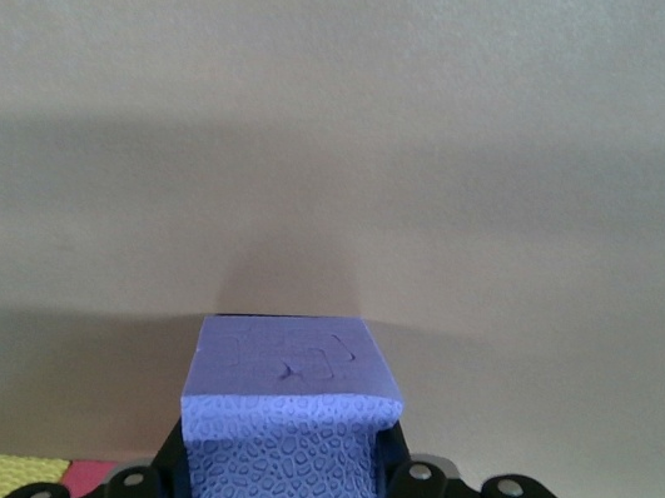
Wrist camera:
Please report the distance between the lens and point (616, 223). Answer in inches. Looks like 7.1 in.
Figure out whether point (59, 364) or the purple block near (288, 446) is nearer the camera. The purple block near (288, 446) is nearer the lens.
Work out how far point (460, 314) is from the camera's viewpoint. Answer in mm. About 189 mm from the camera.
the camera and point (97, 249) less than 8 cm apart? no
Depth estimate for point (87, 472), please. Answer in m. 0.201 m or so.
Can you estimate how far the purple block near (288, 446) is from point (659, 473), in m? Around 0.190 m.
